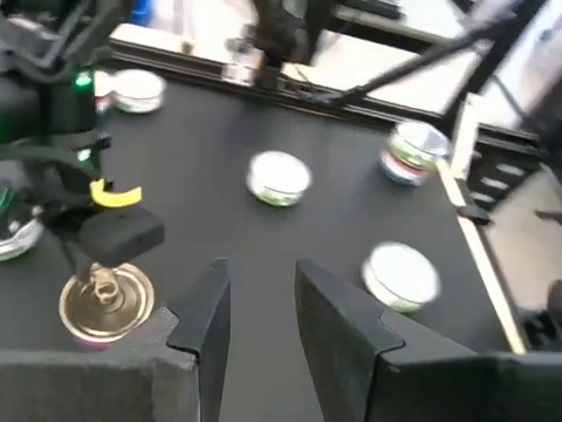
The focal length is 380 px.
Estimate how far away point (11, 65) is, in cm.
23.6
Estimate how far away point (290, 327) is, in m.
0.432
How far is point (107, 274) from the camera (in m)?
0.414
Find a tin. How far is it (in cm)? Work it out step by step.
Location: (105, 304)
Endpoints: (67, 329), (143, 274)
Span in the image = √((143 − 67)² + (329 − 274)²) = 94 px
True span ≈ 9.7 cm
Distance from the camera = focal length × true span ÷ span in the image = 380 × 9.7 ÷ 94 = 39.2 cm
